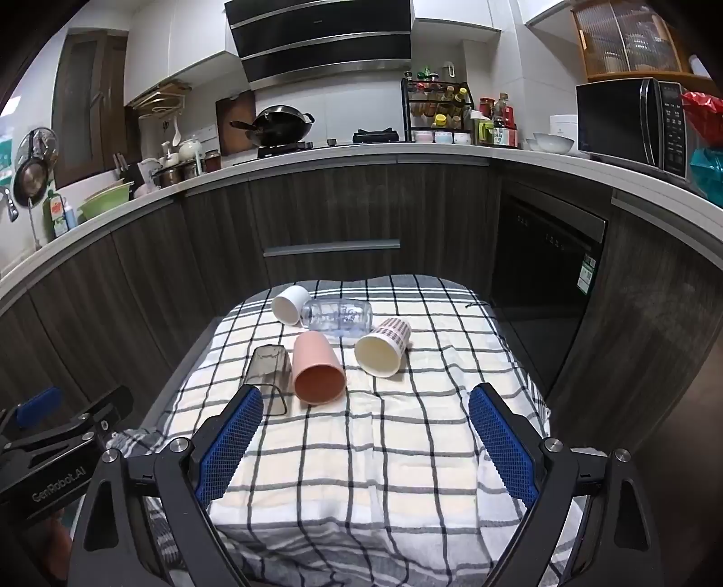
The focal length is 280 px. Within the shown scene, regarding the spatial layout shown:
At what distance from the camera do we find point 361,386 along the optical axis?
0.414 metres

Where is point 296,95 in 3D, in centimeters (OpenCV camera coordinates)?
(-40.2, -125.2, 122.2)

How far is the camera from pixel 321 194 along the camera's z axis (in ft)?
3.347

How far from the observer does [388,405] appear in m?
0.376

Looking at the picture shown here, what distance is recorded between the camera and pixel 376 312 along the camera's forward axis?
0.587 m

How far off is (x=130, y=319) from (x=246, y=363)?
73.0 centimetres

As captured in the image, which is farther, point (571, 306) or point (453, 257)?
point (453, 257)

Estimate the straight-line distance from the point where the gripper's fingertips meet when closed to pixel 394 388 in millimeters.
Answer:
291

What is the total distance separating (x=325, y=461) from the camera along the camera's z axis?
1.002 ft

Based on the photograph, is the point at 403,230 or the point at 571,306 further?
the point at 403,230

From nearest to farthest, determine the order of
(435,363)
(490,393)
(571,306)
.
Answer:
(490,393)
(435,363)
(571,306)

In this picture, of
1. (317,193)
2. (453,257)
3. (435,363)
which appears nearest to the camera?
(435,363)

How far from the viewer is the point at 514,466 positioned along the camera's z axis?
0.225ft

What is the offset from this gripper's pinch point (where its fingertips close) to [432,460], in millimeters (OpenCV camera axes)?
(80, 145, 167)

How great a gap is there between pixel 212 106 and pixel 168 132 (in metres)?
0.340

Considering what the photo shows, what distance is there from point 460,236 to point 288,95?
1.275 metres

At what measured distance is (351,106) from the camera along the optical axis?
1262mm

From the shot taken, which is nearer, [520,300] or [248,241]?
[520,300]

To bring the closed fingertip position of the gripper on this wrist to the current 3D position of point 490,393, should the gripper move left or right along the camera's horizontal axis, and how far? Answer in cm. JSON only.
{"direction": "right", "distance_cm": 4.8}

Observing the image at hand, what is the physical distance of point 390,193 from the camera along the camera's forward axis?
1.005 m

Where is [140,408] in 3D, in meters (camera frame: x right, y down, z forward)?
(-0.876, 0.379, 0.772)

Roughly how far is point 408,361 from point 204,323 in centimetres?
122.7

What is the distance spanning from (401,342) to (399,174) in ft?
2.568

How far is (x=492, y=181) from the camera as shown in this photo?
36.63 inches

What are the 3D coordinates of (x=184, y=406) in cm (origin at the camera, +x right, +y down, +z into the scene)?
(-30.3, 16.0, 37.5)

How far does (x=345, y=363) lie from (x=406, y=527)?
0.285 meters

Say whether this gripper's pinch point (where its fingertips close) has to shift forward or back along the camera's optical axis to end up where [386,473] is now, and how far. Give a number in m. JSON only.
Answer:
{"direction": "forward", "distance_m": 0.159}
